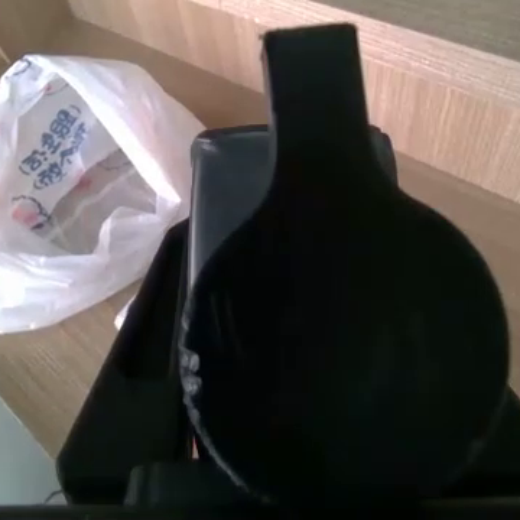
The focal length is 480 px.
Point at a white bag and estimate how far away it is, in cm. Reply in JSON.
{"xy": [64, 201], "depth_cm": 57.0}
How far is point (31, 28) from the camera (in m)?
0.766
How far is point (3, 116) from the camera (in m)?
0.540
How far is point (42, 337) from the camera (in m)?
0.489
